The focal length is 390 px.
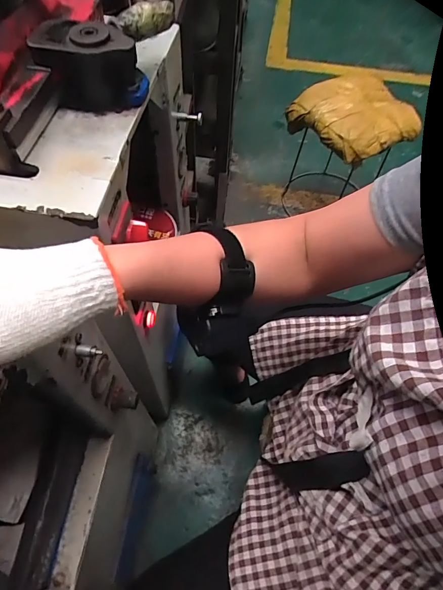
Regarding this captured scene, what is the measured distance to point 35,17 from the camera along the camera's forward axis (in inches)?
18.26

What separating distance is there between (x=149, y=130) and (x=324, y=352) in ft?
1.507

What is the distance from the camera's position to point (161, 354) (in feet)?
3.718

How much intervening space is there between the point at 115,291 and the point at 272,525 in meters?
0.409

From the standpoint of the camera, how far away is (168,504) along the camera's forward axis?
39.25 inches

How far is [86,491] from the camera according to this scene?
1.944 ft

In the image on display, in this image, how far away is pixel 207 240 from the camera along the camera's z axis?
1.119ft

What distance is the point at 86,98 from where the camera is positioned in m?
0.463

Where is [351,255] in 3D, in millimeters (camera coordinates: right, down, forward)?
(122, -37, 366)

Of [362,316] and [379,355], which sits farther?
[362,316]

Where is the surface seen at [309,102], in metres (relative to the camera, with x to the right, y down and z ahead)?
(0.285, -0.624, 1.255)

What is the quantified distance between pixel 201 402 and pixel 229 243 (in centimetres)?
90.6

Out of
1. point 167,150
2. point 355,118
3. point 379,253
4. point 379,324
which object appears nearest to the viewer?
point 379,324

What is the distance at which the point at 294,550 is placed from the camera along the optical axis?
0.473 meters

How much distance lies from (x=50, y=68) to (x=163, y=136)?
0.863 ft

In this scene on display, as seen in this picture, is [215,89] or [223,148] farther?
[223,148]

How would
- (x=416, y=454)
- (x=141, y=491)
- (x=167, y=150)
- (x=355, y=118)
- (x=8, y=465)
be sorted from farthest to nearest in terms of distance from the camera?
(x=355, y=118) → (x=141, y=491) → (x=167, y=150) → (x=8, y=465) → (x=416, y=454)

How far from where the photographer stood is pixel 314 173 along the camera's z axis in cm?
169.7

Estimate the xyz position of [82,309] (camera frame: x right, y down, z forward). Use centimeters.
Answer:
(-9.2, 0.9, 25.5)

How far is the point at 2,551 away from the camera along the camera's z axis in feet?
1.740

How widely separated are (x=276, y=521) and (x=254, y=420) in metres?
0.650

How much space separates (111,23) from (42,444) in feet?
1.858
